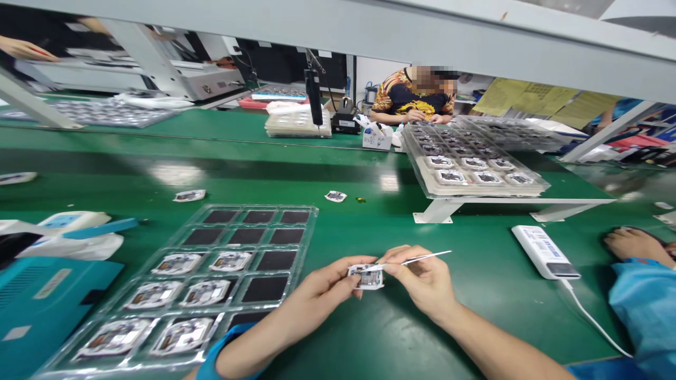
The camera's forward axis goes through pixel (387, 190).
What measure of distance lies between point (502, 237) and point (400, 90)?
1.07 metres

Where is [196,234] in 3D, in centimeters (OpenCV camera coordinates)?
(-36.9, 11.4, 32.4)

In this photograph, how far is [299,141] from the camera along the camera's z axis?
2.275 feet

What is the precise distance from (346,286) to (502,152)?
478 mm

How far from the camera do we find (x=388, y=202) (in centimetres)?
45.9

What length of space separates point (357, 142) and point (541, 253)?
2.422 ft

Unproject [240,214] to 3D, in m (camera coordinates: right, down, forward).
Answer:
(-0.323, 0.073, 0.369)

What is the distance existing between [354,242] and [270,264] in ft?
0.50

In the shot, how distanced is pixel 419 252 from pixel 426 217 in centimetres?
21.4

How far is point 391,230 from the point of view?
0.39 m

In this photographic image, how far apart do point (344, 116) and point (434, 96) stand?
641mm

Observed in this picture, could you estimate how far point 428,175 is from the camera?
301mm

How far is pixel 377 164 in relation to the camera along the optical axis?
2.428 ft

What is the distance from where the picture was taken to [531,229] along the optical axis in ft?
1.36

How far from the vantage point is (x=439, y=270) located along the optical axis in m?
0.21

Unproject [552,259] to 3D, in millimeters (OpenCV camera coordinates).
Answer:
(352, 197, 355)

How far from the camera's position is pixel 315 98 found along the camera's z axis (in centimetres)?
53.6

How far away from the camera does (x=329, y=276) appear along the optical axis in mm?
204
